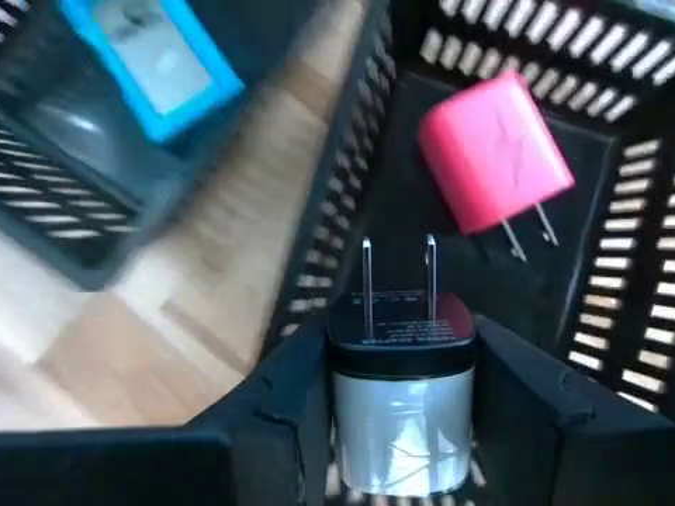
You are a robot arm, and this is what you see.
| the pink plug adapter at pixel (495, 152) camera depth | 13 cm |
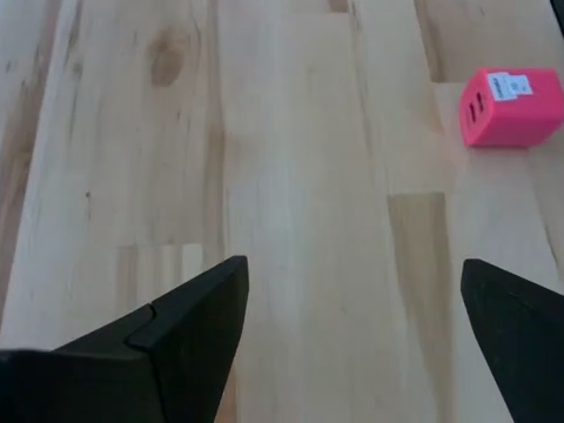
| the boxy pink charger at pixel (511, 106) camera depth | 18 cm |
